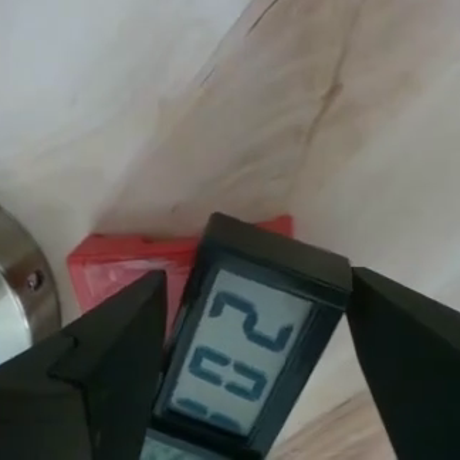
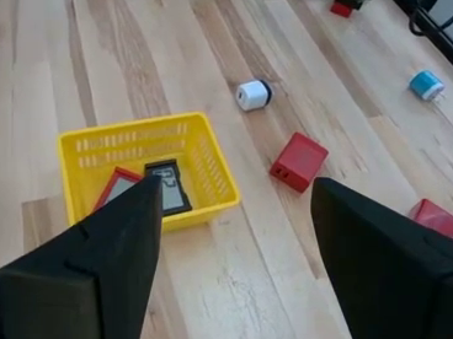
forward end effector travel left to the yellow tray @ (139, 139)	29 centimeters
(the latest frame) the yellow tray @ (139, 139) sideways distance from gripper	8 centimeters to the left
